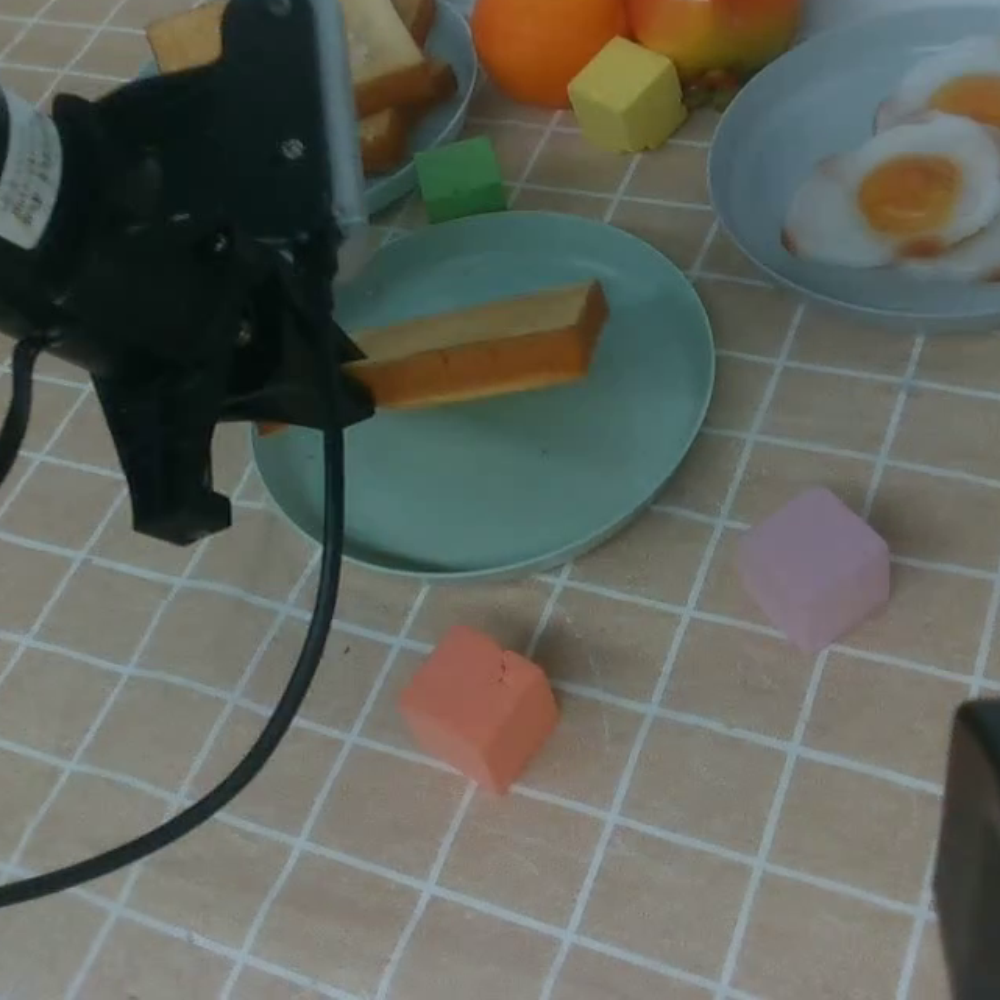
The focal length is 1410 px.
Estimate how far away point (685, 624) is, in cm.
49.0
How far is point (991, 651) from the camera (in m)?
0.461
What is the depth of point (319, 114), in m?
0.368
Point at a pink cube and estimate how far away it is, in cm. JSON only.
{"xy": [813, 549], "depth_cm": 45.8}
